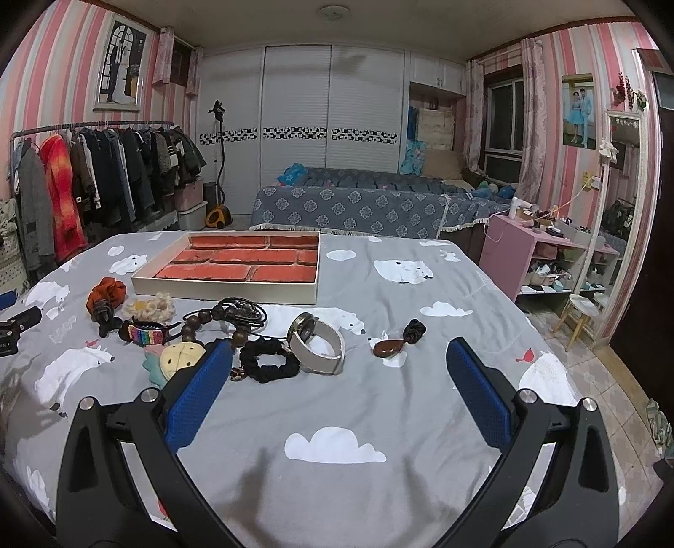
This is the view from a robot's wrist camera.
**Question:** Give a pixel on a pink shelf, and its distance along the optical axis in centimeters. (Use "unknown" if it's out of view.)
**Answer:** x=535, y=257, 137.2 cm

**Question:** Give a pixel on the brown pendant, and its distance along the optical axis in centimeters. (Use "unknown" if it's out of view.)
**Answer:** x=390, y=347, 28.7 cm

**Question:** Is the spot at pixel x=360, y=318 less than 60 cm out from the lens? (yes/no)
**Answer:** yes

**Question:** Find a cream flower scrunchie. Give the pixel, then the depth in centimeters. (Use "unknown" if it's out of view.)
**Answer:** x=150, y=307, 29.4 cm

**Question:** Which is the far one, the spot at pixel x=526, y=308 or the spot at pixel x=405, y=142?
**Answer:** the spot at pixel x=405, y=142

